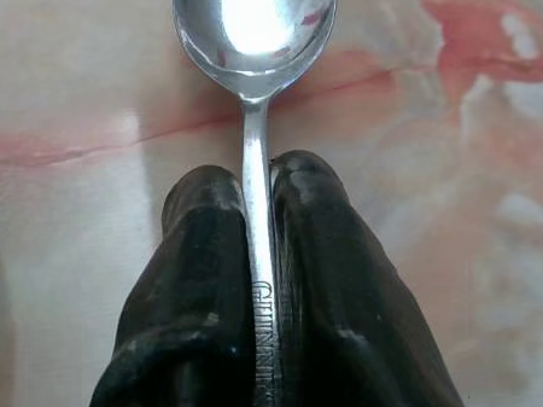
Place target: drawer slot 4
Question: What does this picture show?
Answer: It shows a silver-coloured spoon with its handle between my two black gripper fingers, above a cream and reddish marbled surface.

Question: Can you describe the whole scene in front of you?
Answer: My two black gripper fingers are on either side of the handle of a shiny metal spoon, with its bowl pointing away from me. Beneath it is a glossy, marble-patterned surface in cream and pinkish-red tones. A bright light is reflected in the bowl of the spoon.

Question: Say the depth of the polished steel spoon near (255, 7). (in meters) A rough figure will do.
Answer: It's about 0.12 m away.

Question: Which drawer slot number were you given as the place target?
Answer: Slot 4.

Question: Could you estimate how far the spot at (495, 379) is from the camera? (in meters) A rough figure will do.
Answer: Close to 0.11 m.

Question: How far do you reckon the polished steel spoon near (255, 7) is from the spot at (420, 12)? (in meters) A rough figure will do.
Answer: Just about 0.08 m.

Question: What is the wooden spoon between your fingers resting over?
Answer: The spoon is metal, not wooden; it's over a marble-patterned surface.

